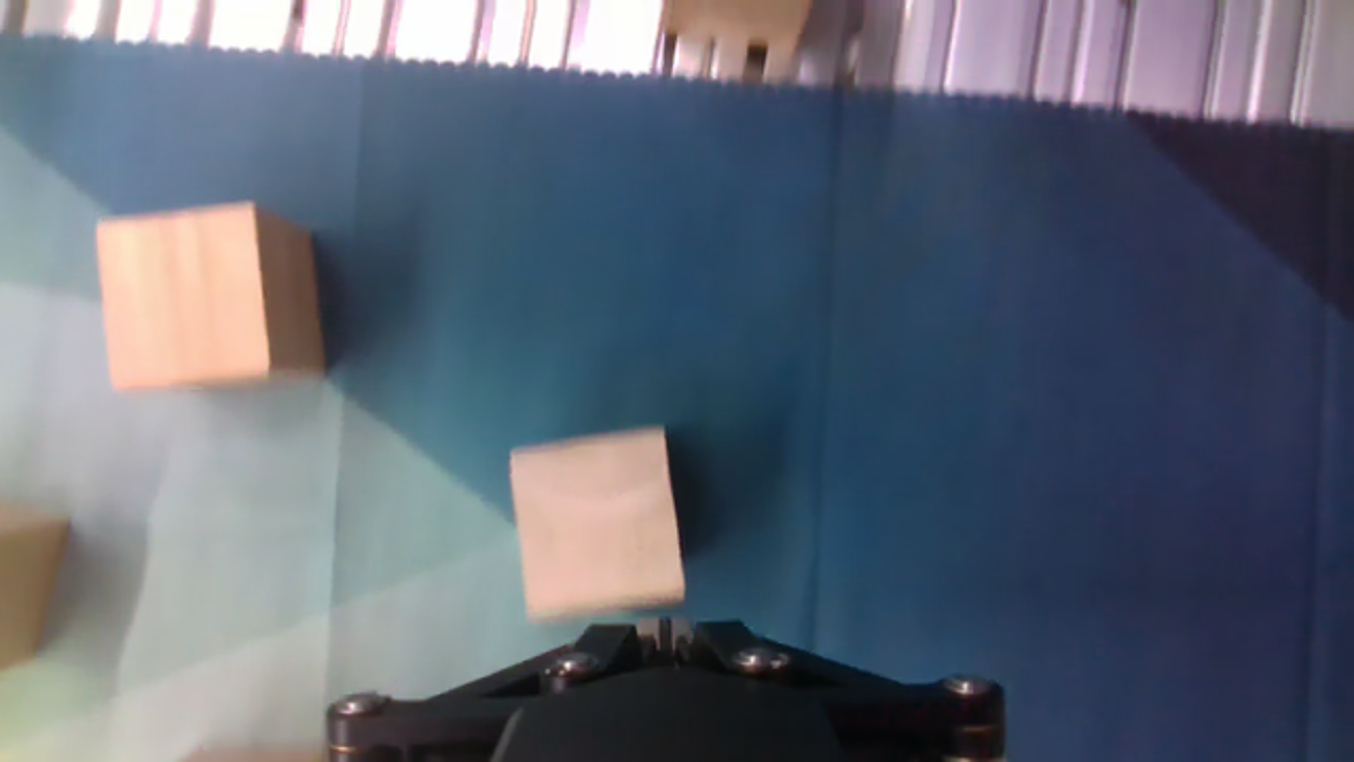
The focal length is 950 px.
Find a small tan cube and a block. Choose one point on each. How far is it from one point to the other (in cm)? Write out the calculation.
Small tan cube: at (30, 530), depth ≈ 39.1 cm
Block: at (204, 267), depth ≈ 37.1 cm
Difference across the image ≈ 13.2 cm
Depth difference = 39.1 - 37.1 = 2.0 cm
Total distance = √(difference across the image² + depth difference²) = √(13.2² + 2.0²) = 13.4 cm
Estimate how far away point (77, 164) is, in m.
0.405
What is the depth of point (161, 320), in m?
0.369
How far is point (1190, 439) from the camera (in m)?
0.412
